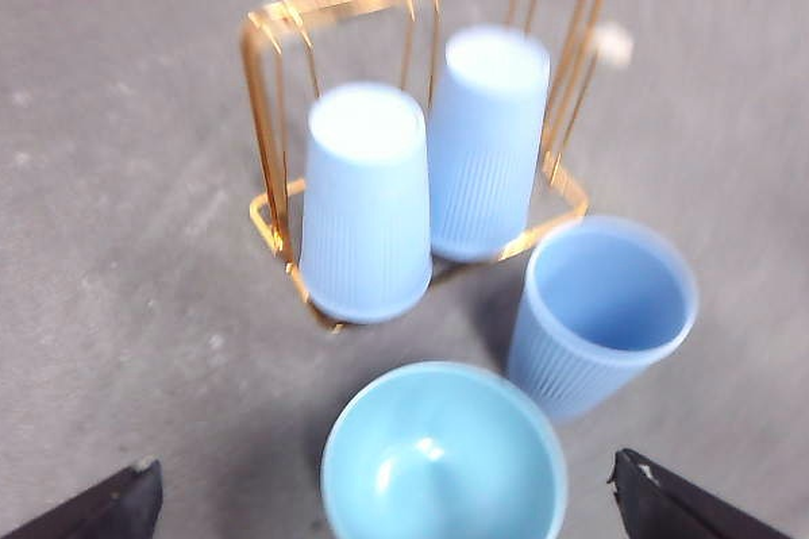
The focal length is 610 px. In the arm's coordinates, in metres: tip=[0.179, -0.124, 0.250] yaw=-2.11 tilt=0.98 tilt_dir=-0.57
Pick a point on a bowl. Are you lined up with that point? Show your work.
Bowl: at (442, 478)
Going straight down, the gripper lands: below the picture
Offset right in the picture: about 0.036 m
Offset up in the picture: about 0.086 m
Picture right, in the arm's axes = (cos(yaw), sin(yaw)) = (cos(-2.11), sin(-2.11)) = (-0.513, -0.858)
Picture up, in the arm's axes = (-sin(yaw), cos(yaw)) = (0.858, -0.513)
Move = offset right * picture right + offset up * picture up = 0.036 * (-0.513, -0.858) + 0.086 * (0.858, -0.513) = (0.055, -0.075) m
New position = tip + move = (0.179, -0.124) + (0.055, -0.075) = (0.234, -0.199) m
Distance to move = sqrt(0.055^2 + (-0.075)^2) = 0.093 m
Lined up (within 0.02 m)? 0.093 >= 0.02, so no
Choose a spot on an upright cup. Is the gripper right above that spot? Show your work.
Upright cup: at (604, 314)
Going straight down, the gripper lands: below the picture
Offset right in the picture: about 0.131 m
Offset up in the picture: about 0.166 m
Picture right, in the arm's axes = (cos(yaw), sin(yaw)) = (cos(-2.11), sin(-2.11)) = (-0.513, -0.858)
Picture up, in the arm's axes = (-sin(yaw), cos(yaw)) = (0.858, -0.513)
Move = offset right * picture right + offset up * picture up = 0.131 * (-0.513, -0.858) + 0.166 * (0.858, -0.513) = (0.075, -0.198) m
New position = tip + move = (0.179, -0.124) + (0.075, -0.198) = (0.254, -0.322) m
Distance to move = sqrt(0.075^2 + (-0.198)^2) = 0.212 m
Lined up (within 0.02 m)? 0.212 >= 0.02, so no
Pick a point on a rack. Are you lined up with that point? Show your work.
Rack: at (272, 149)
Going straight down, the gripper lands: below the picture
Offset right in the picture: about -0.063 m
Offset up in the picture: about 0.240 m
Picture right, in the arm's axes = (cos(yaw), sin(yaw)) = (cos(-2.11), sin(-2.11)) = (-0.513, -0.858)
Picture up, in the arm's axes = (-sin(yaw), cos(yaw)) = (0.858, -0.513)
Move = offset right * picture right + offset up * picture up = -0.063 * (-0.513, -0.858) + 0.240 * (0.858, -0.513) = (0.238, -0.069) m
New position = tip + move = (0.179, -0.124) + (0.238, -0.069) = (0.417, -0.193) m
Distance to move = sqrt(0.238^2 + (-0.069)^2) = 0.248 m
Lined up (within 0.02 m)? 0.248 >= 0.02, so no
